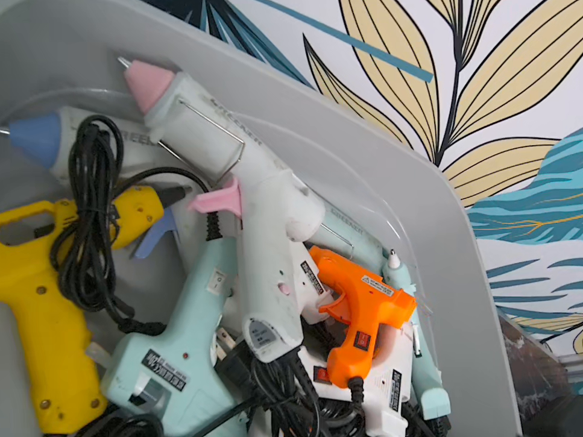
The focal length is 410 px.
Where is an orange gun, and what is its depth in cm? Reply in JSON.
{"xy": [369, 304], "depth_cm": 32.0}
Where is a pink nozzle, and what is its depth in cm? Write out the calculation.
Location: (148, 81)
Endpoints: (126, 70), (162, 95)
Apparent span = sqrt((162 - 126)**2 + (95 - 70)**2) = 44 px
Real span ~ 2.8 cm
Depth = focal length * real span / apparent span = 410 * 2.8 / 44 = 26.1 cm
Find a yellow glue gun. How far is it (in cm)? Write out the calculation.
Location: (7, 273)
Endpoints: (6, 211), (39, 426)
Apparent span = sqrt((39 - 6)**2 + (426 - 211)**2) = 218 px
Real span ~ 10.5 cm
Depth = focal length * real span / apparent span = 410 * 10.5 / 218 = 19.7 cm
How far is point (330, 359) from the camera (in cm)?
27.8
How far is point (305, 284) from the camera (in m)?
0.33
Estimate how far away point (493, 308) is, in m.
0.44
